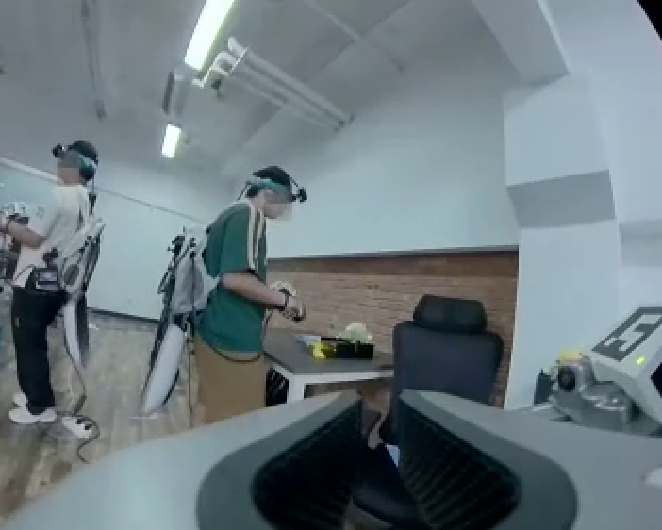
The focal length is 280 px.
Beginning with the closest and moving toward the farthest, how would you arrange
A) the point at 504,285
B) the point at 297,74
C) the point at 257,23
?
1. the point at 504,285
2. the point at 257,23
3. the point at 297,74

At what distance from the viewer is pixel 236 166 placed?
4865 millimetres

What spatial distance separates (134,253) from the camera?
4673mm

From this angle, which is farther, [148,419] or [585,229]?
[148,419]

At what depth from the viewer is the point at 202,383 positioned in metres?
1.158

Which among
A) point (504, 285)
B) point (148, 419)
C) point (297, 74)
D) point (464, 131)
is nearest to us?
point (504, 285)

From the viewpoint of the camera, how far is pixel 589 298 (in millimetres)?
797

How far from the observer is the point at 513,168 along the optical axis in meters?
1.001

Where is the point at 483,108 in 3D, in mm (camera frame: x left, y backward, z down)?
(-886, -1412, -950)

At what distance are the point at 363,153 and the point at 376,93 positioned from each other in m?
0.667

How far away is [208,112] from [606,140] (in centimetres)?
425.7

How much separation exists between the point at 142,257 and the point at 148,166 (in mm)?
1606

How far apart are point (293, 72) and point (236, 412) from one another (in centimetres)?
307.7

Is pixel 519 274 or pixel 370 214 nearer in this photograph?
pixel 519 274

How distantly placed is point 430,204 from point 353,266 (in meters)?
0.878

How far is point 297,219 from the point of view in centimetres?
298.4

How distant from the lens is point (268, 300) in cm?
112.3

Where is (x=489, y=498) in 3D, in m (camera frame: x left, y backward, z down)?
(-0.039, -0.056, 0.064)

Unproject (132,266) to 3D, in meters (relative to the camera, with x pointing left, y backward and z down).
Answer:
(3.457, -4.655, 0.055)

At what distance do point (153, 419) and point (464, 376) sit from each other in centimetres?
203.0

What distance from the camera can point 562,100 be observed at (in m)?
0.845

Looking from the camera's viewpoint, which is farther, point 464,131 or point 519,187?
point 464,131

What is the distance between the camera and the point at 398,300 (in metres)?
1.838
